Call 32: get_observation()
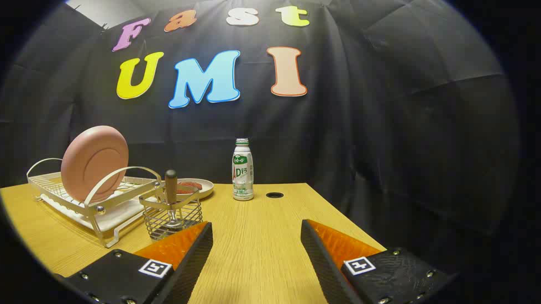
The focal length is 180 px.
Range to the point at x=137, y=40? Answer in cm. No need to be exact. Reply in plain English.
65 cm, roughly.
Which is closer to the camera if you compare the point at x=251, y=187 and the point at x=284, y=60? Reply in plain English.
The closer one is the point at x=251, y=187.
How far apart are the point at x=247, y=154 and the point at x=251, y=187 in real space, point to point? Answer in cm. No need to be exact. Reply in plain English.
About 11 cm apart.
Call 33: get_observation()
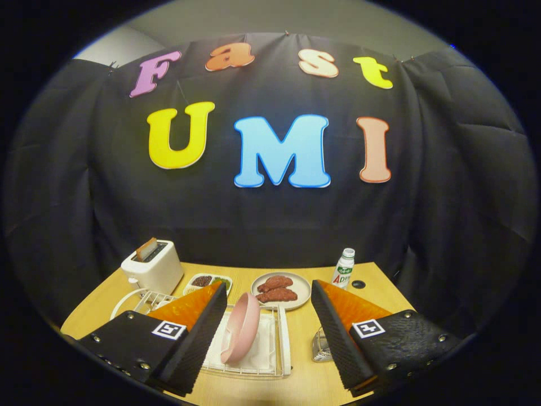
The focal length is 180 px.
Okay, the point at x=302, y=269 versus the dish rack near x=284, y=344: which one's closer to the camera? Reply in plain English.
The dish rack near x=284, y=344 is nearer.
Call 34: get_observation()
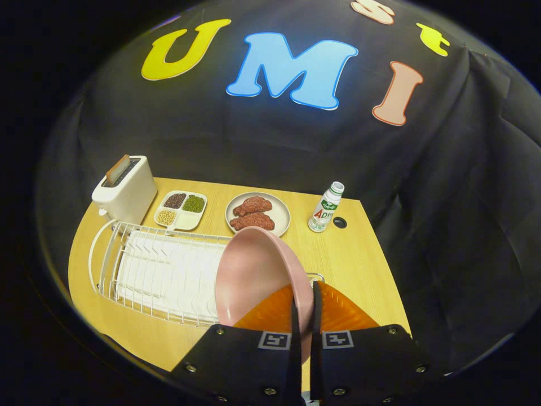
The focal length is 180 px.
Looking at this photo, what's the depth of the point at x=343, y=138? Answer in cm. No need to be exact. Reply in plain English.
Its depth is about 54 cm.
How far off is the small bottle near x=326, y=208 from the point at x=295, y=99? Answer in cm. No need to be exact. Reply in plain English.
Straight line: 37 cm.
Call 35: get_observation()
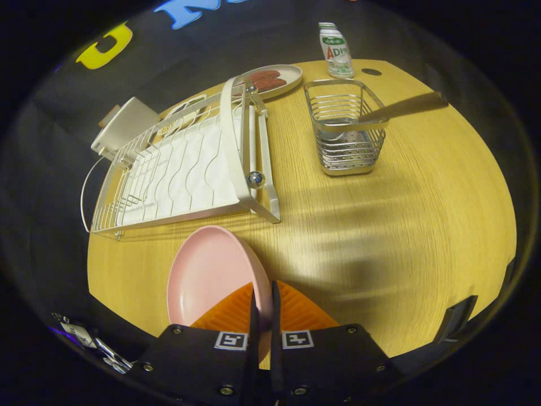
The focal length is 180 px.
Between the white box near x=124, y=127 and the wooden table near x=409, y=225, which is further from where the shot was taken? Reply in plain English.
Probably the white box.
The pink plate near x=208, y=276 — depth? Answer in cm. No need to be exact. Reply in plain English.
Its depth is about 19 cm.
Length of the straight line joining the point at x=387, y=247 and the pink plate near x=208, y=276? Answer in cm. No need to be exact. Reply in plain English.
Just about 20 cm.
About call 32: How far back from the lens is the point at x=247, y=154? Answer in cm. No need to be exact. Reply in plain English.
I'd say 49 cm.
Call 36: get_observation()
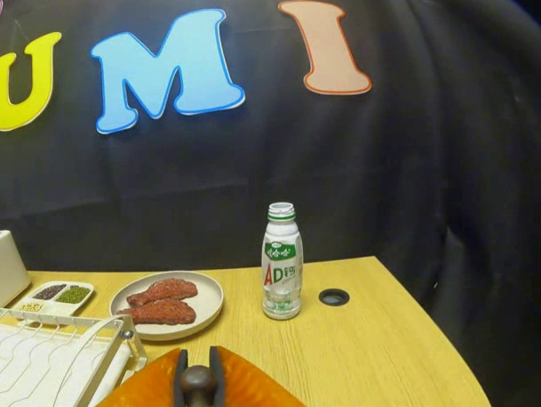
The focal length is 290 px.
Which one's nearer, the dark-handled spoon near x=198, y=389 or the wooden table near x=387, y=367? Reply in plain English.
The dark-handled spoon is nearer the lens.
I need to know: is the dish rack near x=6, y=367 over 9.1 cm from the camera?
yes
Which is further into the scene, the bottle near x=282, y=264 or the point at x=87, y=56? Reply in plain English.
I think the point at x=87, y=56.
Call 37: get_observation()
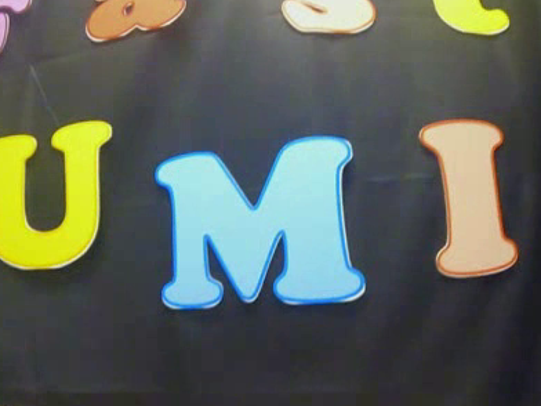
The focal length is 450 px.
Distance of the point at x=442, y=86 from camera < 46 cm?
no
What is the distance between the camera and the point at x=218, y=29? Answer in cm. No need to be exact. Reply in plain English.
Around 79 cm.
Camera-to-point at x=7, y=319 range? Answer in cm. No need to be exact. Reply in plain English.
The point at x=7, y=319 sits about 72 cm away.
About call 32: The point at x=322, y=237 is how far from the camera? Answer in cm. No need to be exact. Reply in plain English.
The camera is 11 cm from the point at x=322, y=237.
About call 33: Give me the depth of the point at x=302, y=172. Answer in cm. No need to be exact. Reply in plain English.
Maybe 62 cm.
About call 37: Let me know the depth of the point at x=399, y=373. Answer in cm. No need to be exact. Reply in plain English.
Maybe 68 cm.
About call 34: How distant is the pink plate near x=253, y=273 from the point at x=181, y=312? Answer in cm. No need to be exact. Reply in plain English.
About 29 cm.
